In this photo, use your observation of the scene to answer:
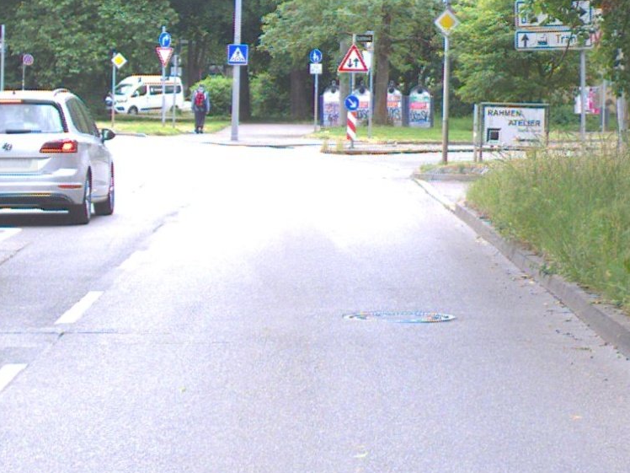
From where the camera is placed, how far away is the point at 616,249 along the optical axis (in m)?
22.1

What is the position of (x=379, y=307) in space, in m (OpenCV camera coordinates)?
(0.47, 0.51, 20.93)

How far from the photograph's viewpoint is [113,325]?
18890mm

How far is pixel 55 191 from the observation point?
32969 mm

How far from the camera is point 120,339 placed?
18220 millimetres

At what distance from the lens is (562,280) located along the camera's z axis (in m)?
23.9

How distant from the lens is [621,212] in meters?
23.6

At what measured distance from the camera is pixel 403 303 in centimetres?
2150

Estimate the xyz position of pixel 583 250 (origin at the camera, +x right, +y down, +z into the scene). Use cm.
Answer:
(224, 12, 2406)

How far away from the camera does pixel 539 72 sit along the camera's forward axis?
56.3 m

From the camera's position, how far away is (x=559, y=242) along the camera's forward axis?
2576cm
